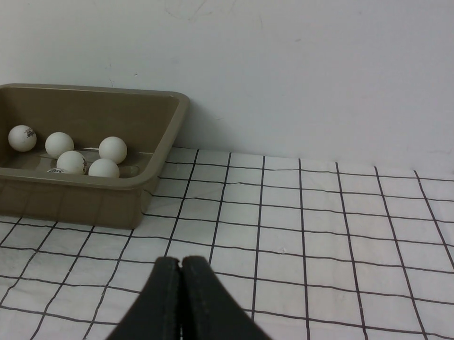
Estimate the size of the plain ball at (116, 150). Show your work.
Actual size ≈ 4.0 cm
Edge pixels: (100, 144), (127, 154)
Size in the image = sqrt((127 - 100)^2 + (154 - 144)^2) = 29 px
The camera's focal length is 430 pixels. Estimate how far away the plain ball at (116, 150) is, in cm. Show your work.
Depth = focal length * actual size / size in the image = 430 * 4.0 / 29 = 59.3 cm
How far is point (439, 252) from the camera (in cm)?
45.0
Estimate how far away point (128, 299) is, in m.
0.418
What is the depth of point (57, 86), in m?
0.625
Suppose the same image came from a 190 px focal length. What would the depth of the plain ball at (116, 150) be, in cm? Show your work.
Depth = focal length * actual size / size in the image = 190 * 4.0 / 29 = 26.2 cm
